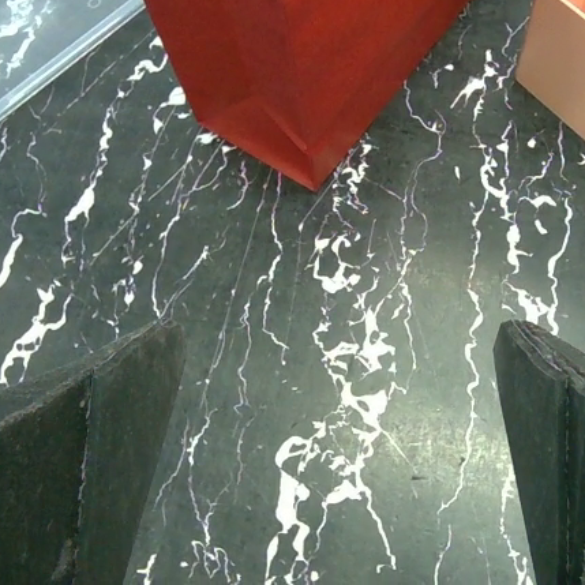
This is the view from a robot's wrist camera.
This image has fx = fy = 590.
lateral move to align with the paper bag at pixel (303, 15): 0.8 inches left
